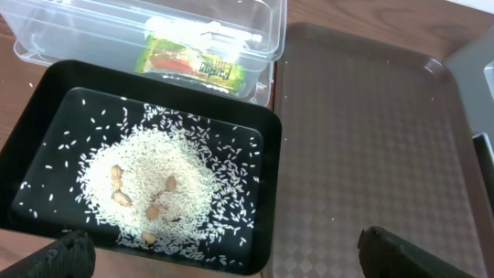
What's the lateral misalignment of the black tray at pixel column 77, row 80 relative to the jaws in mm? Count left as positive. 177
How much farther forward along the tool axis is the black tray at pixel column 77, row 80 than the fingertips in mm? 280
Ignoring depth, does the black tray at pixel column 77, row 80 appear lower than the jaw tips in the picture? no
